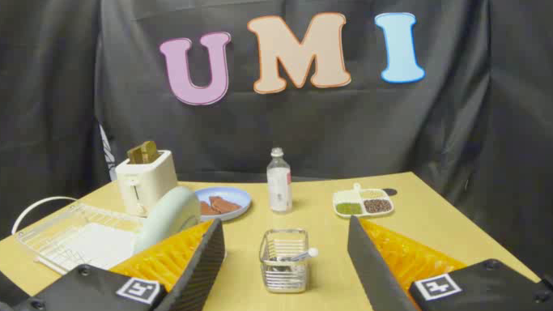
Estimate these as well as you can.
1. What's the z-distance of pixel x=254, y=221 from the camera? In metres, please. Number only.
0.677
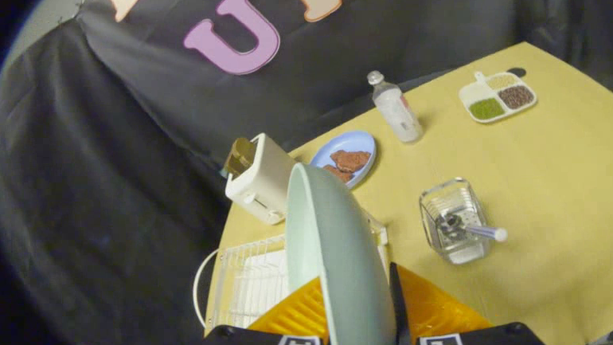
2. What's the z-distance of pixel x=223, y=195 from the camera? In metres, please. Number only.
1.146
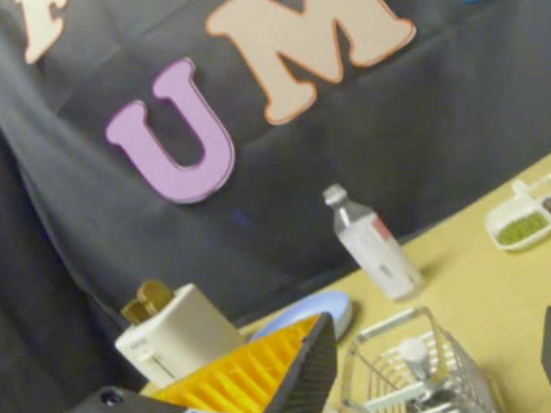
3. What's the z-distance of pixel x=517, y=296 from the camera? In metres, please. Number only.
0.381
